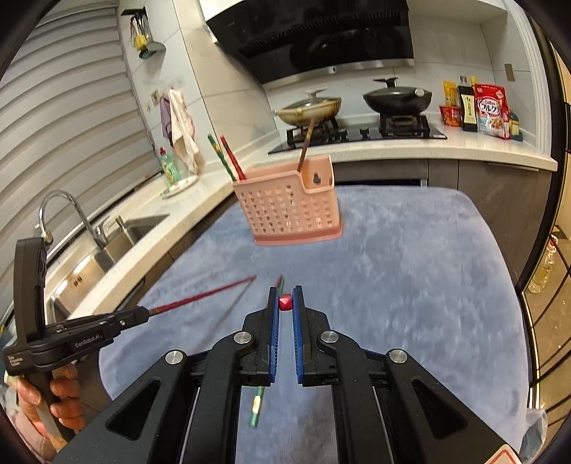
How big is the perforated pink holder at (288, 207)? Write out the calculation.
True size ≈ 16.2 cm
Opposite edges: (280, 163), (293, 243)
Apparent size = √((293 - 280)² + (243 - 163)²) = 81 px
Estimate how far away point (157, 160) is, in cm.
104.3
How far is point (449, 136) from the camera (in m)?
0.620
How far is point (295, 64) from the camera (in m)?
0.913
